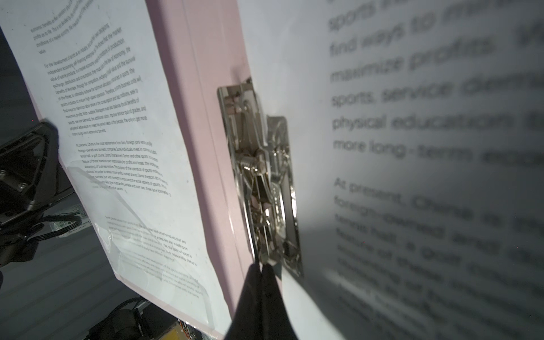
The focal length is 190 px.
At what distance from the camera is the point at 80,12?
4.42 inches

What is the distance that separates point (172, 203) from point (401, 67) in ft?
0.443

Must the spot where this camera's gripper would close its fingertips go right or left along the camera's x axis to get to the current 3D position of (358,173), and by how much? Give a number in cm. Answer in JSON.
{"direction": "right", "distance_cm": 2.9}

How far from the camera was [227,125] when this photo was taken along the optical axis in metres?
0.077

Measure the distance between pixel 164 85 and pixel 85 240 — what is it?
681 mm

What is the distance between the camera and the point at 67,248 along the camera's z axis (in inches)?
20.47

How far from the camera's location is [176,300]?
0.190 metres

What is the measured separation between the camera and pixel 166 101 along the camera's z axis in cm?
9.9

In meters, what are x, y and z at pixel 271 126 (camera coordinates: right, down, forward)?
(0.003, -0.014, 0.072)

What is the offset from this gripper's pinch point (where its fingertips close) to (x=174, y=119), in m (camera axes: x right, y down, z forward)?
(-0.045, -0.073, 0.006)

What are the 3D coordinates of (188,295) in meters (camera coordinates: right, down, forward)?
(-0.067, 0.112, 0.174)

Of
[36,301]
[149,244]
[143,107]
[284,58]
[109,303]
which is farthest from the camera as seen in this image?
[109,303]

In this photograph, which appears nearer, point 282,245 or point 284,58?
point 284,58

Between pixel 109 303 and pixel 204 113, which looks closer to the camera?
pixel 204 113

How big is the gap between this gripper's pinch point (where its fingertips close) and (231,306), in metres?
0.081

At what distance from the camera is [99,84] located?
12.7cm

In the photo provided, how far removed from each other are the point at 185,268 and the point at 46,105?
0.677 feet

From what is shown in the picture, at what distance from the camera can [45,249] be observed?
490 millimetres

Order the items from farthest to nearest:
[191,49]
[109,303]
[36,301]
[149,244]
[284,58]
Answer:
1. [109,303]
2. [36,301]
3. [149,244]
4. [191,49]
5. [284,58]

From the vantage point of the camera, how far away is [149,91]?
104 millimetres

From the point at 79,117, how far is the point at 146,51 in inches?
4.70

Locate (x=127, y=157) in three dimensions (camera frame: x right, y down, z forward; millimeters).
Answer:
(-99, -6, 141)

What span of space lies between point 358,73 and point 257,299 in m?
0.075

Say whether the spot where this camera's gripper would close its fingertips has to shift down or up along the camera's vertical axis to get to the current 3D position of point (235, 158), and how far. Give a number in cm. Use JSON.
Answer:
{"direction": "up", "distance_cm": 5.4}

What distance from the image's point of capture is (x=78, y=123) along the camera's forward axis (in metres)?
0.167

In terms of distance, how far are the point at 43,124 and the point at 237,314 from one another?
26.5 cm

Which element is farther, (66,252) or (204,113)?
(66,252)
